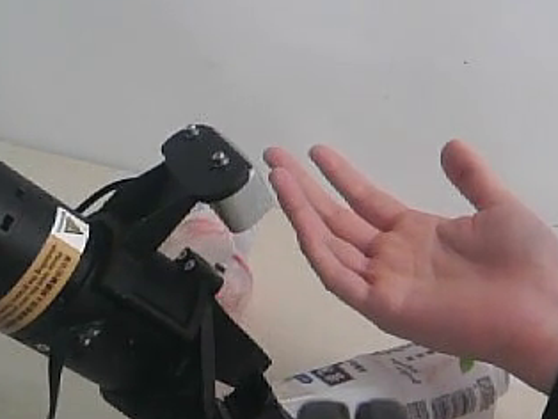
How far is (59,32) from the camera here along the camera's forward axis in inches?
33.29

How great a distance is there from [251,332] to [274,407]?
0.244 meters

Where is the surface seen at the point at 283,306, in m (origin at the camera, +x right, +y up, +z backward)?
(0.003, -0.072, -0.647)

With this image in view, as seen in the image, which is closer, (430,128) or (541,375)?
(541,375)

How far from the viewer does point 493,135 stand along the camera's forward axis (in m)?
0.683

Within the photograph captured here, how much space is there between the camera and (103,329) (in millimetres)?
337

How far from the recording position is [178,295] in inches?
13.81

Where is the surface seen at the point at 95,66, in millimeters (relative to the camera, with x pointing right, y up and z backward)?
(-171, 134, -842)

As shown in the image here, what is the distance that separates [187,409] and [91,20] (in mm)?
552

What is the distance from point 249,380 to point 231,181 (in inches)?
3.58

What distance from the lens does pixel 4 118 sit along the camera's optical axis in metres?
0.924

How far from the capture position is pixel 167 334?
345 mm

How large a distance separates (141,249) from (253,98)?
1.452 ft

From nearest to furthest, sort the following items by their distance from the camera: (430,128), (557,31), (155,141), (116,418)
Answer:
1. (116,418)
2. (557,31)
3. (430,128)
4. (155,141)

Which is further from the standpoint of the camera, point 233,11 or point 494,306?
point 233,11

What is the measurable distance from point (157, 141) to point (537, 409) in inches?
17.83

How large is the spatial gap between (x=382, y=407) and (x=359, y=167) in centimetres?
64.8

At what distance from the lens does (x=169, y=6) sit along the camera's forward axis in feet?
2.548

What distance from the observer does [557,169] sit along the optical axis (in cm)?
67.0

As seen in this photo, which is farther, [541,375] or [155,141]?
[155,141]

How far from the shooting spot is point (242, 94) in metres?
0.779

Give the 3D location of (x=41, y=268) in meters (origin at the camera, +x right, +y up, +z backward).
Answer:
(-0.083, -0.021, -0.318)

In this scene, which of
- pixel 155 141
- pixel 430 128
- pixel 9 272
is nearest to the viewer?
pixel 9 272
